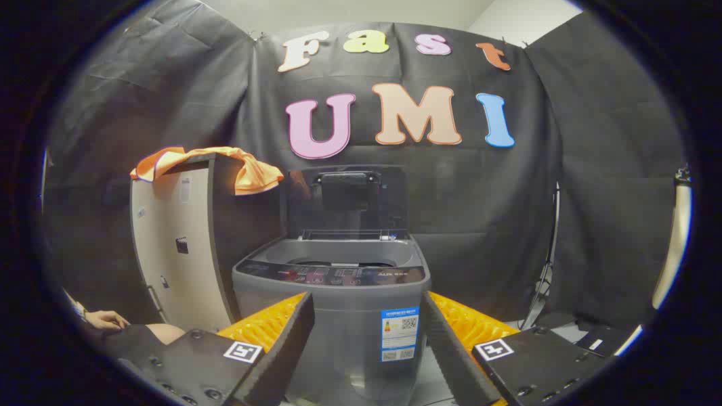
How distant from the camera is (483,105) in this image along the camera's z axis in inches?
29.17

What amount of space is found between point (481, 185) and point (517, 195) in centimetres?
17.9

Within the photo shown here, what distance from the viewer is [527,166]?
723mm

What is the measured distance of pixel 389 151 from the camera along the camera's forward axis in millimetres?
794

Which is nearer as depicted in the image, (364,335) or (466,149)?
(364,335)

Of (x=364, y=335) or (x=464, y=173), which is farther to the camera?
(x=464, y=173)

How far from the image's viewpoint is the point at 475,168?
2.487ft

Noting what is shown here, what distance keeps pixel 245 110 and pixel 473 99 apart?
1.007 m

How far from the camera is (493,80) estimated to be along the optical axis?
0.724m

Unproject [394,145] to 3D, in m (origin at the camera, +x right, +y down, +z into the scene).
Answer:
(0.122, -0.246, 0.790)

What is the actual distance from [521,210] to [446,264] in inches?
16.24

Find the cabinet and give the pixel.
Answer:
[180,246]

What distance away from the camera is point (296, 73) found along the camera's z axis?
0.846 metres

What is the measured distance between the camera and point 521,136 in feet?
2.367

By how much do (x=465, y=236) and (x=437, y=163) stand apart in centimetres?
33.7

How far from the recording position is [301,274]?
356mm

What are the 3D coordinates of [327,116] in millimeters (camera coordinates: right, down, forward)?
(-138, -404, 830)
